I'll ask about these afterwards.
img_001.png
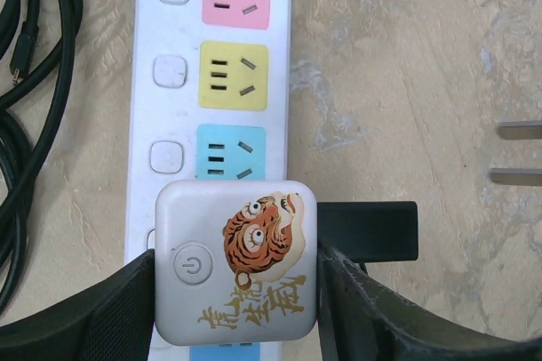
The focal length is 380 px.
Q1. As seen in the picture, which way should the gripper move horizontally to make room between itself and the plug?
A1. Right.

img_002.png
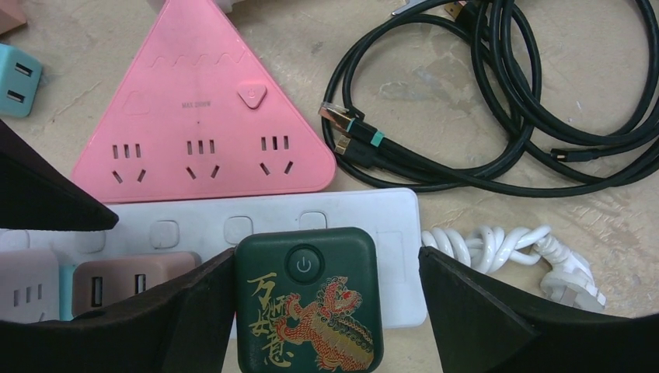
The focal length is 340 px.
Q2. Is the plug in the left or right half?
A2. Left.

